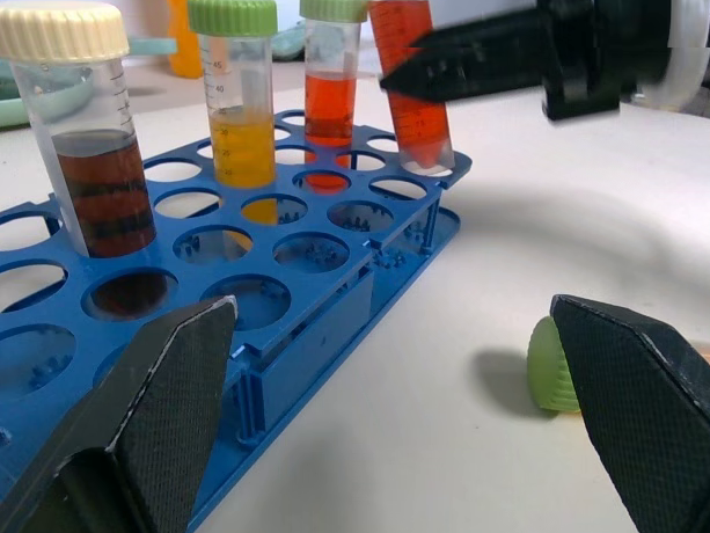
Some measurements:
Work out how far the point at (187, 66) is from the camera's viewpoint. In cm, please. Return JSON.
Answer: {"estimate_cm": 53.8}
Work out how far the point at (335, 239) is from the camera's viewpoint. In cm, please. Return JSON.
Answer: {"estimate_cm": 18.0}
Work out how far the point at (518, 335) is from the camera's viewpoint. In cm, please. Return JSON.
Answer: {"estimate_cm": 20.4}
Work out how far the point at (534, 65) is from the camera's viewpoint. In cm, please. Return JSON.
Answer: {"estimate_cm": 19.0}
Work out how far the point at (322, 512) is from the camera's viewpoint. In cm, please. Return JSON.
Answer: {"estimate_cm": 13.3}
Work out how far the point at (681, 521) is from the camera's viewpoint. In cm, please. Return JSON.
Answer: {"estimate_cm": 6.2}
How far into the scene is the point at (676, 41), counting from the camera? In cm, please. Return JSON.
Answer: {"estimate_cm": 17.1}
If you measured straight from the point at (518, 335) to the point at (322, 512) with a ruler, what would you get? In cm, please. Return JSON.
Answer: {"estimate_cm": 11.6}
